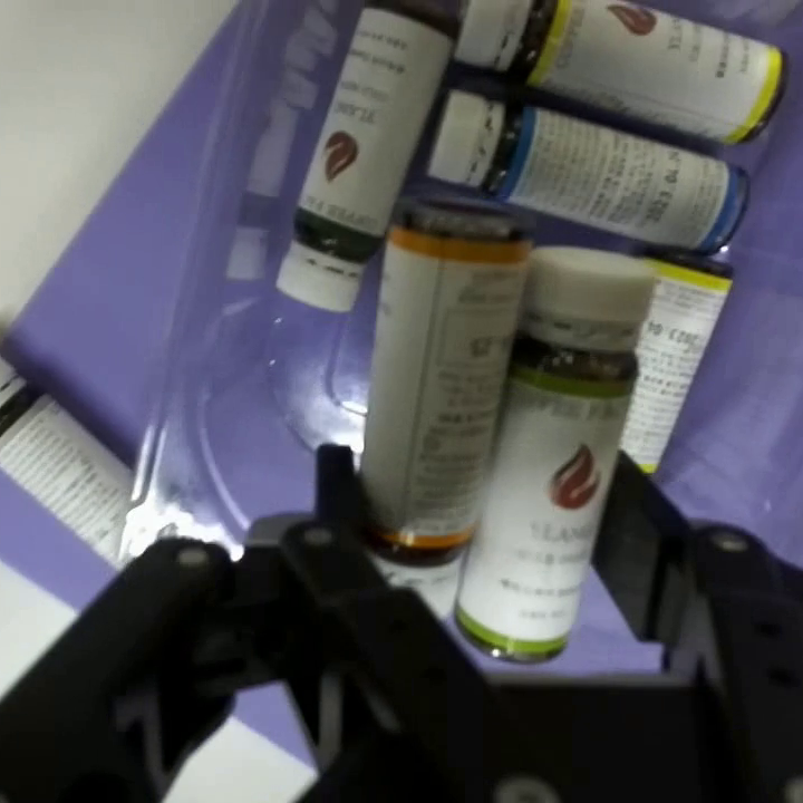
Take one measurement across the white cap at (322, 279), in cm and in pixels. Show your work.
Actual size ≈ 2.1 cm
Opposite edges: (281, 267), (359, 291)
Apparent size = √((359 − 281)² + (291 − 267)²) = 82 px
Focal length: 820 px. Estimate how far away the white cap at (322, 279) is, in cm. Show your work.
Distance = focal length × actual size / apparent size = 820 × 2.1 / 82 = 21.0 cm
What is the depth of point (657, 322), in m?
0.215
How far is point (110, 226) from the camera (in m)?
0.232
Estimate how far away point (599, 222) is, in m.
0.209
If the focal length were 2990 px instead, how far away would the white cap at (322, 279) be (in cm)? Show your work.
Distance = focal length × actual size / apparent size = 2990 × 2.1 / 82 = 76.6 cm
